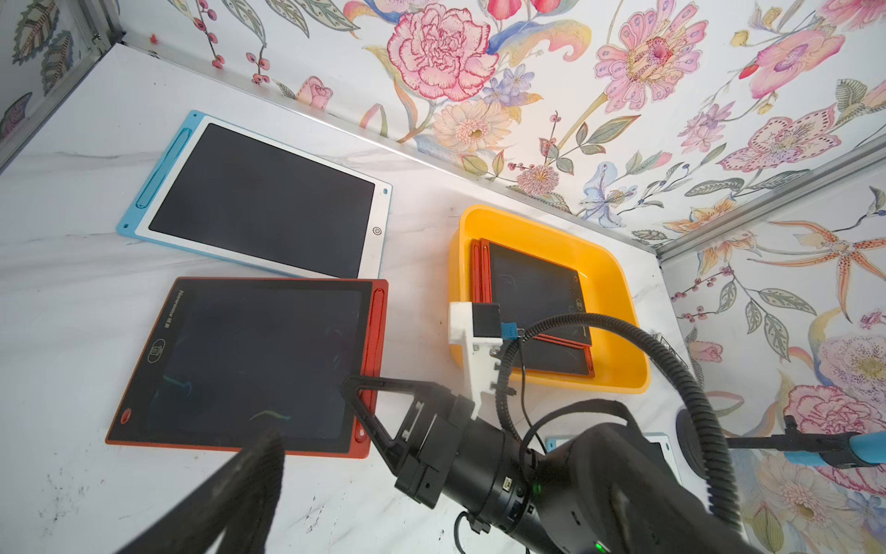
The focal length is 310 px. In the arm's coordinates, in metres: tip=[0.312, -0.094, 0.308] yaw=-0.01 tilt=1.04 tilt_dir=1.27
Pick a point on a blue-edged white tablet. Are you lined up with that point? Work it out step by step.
Blue-edged white tablet: pixel (238, 197)
Spot straight below the gripper: (318, 451)
Gap right in the image ≈ -0.146 m
Gap up in the image ≈ 0.267 m
Image right, in the arm's axes = (cos(yaw), sin(yaw)) = (cos(-0.01), sin(-0.01)) = (1.000, -0.010)
Image up, in the arm's axes = (-sin(yaw), cos(yaw)) = (0.010, 1.000)
Move = gap right * image right + gap up * image up = -0.146 * (1.000, -0.010) + 0.267 * (0.010, 1.000) = (-0.143, 0.268) m
Target = tip + move = (0.312, -0.094) + (-0.143, 0.268) = (0.169, 0.174) m
Length of the move = sqrt((-0.143)^2 + 0.268^2) = 0.304 m
Lined up (within 0.02 m)? 0.304 >= 0.02, so no
